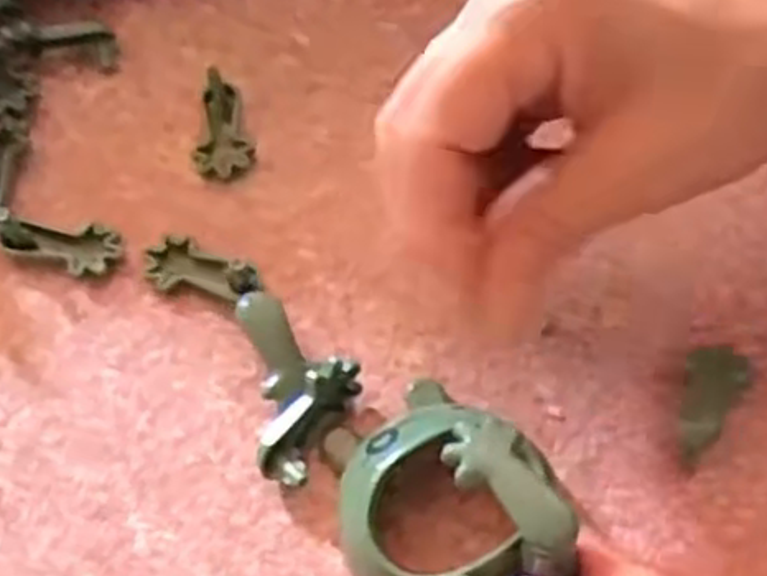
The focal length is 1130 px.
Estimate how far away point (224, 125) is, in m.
0.37
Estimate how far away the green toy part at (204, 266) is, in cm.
34.7
